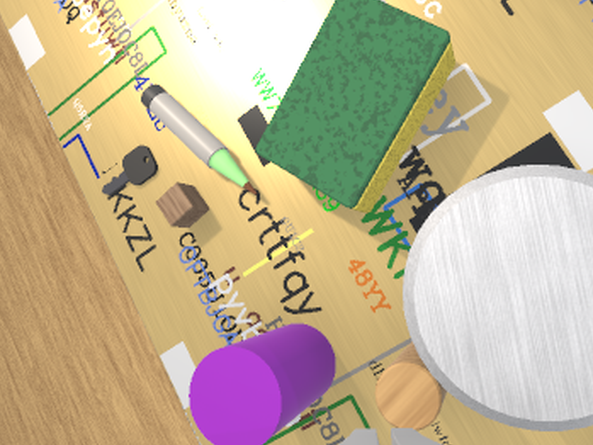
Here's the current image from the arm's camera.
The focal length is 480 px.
Q1. Compute the depth of the point at (248, 112) in camera coordinates. (Unit: inches) Just the number.
A1. 11.4

Q2. Need the closer of the sponge at (357, 99) and the marker at (192, 135) to the camera.
A2. sponge

Q3. i need the depth for the cylinder at (408, 393)
(Unit: inches) Just the number.
A3. 7.1

